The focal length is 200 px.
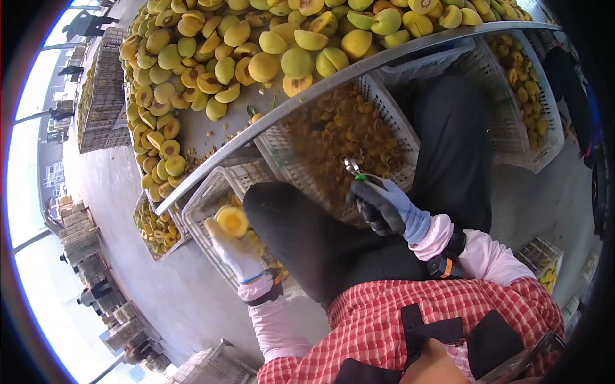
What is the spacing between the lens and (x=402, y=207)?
0.266 m

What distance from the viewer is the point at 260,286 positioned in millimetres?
325

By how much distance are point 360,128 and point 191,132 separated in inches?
20.53

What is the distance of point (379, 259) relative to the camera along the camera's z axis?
0.334 metres

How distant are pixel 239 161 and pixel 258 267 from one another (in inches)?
17.24

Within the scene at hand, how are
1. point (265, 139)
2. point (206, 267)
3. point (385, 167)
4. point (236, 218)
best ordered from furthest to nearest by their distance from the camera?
point (206, 267)
point (385, 167)
point (265, 139)
point (236, 218)

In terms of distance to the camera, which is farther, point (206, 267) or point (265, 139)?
point (206, 267)

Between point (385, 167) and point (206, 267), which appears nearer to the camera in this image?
point (385, 167)

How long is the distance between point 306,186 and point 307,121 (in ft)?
0.810

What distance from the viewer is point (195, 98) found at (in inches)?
13.78

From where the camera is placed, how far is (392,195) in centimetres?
27.6

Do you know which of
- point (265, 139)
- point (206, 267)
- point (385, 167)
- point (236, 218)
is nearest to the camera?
point (236, 218)

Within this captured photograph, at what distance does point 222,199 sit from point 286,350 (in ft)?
2.417

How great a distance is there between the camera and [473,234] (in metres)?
0.240

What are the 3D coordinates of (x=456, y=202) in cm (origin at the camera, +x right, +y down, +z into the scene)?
(24.3, 2.0, 25.7)

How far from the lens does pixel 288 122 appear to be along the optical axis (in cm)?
74.0

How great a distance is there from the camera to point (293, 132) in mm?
728

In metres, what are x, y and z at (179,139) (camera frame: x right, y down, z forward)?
(-0.356, -0.142, 0.451)

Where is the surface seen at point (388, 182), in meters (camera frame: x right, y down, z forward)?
(0.129, -0.012, 0.302)

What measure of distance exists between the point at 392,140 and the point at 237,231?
0.554m

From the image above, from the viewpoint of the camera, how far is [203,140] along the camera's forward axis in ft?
1.395

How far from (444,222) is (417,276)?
9.7 centimetres
